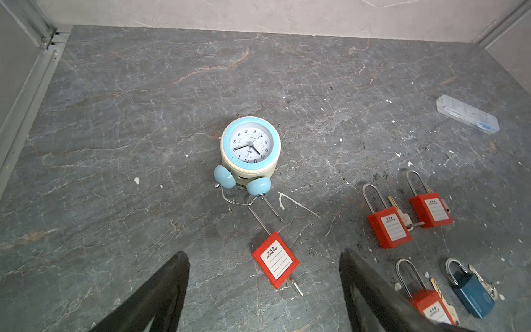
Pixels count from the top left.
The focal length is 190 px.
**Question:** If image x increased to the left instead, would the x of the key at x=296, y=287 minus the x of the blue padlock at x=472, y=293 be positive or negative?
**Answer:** positive

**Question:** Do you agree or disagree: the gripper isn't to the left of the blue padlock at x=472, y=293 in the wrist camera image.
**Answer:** disagree

